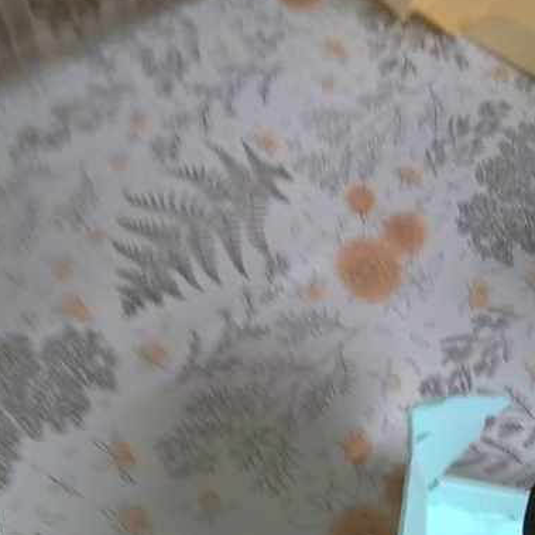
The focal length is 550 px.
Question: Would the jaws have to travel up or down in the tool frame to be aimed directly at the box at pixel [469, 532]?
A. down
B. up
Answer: A

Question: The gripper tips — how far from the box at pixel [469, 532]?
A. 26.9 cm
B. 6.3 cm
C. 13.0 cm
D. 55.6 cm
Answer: A

